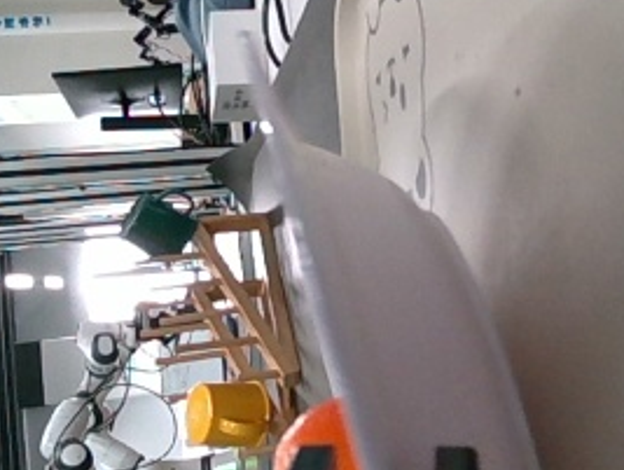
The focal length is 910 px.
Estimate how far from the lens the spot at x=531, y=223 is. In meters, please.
0.222

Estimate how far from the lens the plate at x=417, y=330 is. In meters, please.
0.189

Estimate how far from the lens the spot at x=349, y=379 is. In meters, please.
0.163

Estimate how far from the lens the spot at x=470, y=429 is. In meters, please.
0.182

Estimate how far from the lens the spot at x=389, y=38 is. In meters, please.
0.360

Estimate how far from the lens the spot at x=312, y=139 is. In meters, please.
0.643

